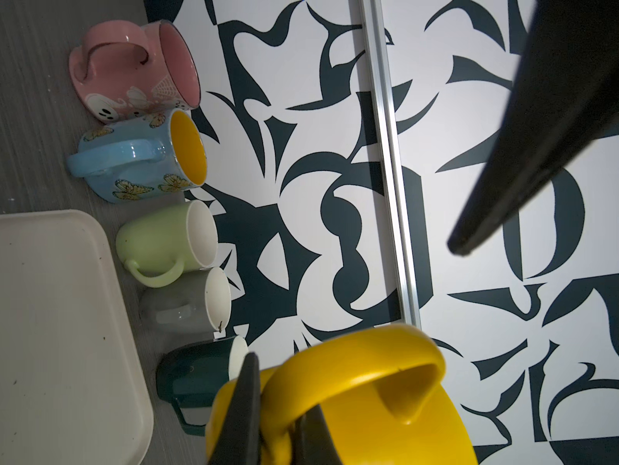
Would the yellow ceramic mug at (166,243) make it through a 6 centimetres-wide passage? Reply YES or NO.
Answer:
NO
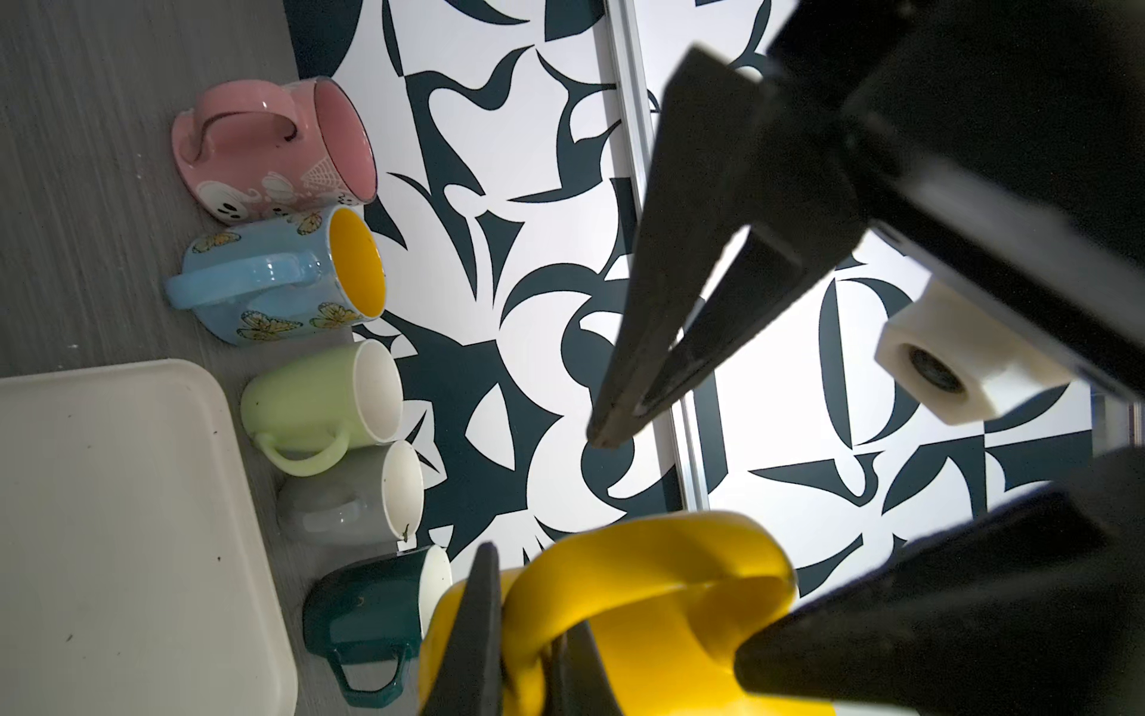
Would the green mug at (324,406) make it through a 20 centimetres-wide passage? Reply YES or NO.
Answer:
YES
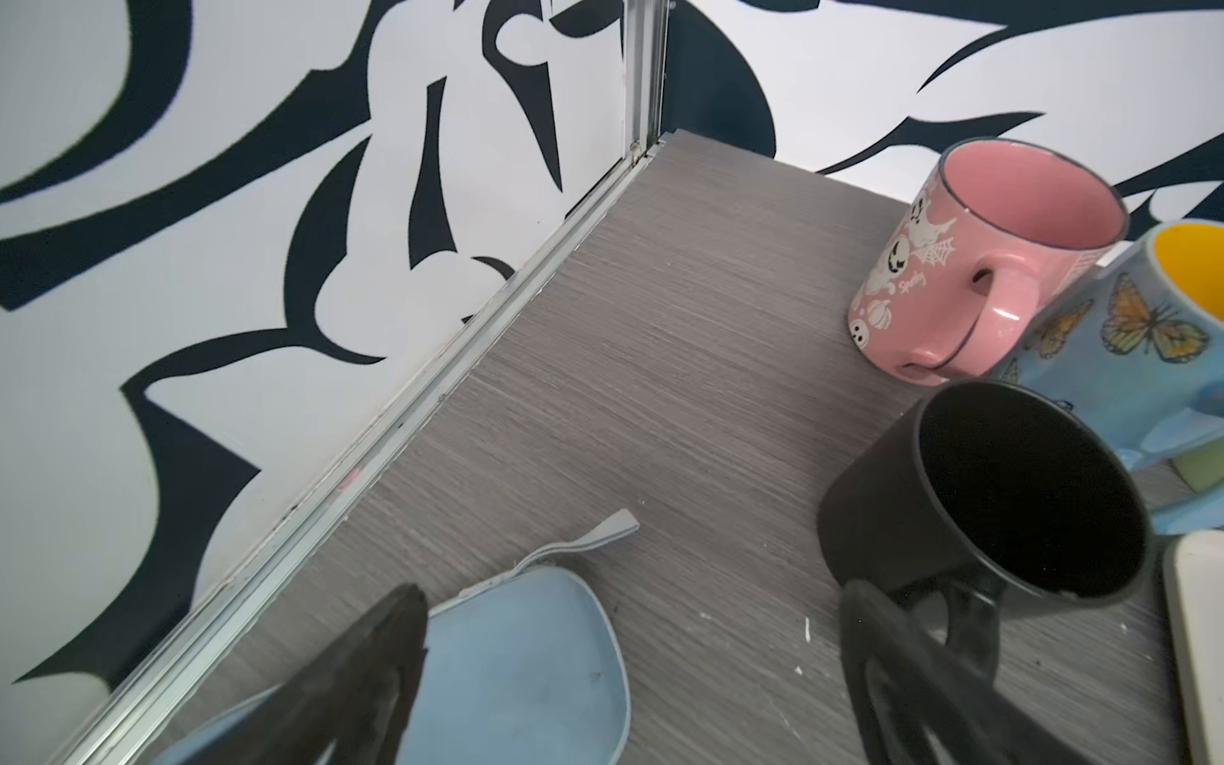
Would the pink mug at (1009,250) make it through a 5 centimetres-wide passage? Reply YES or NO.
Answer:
NO
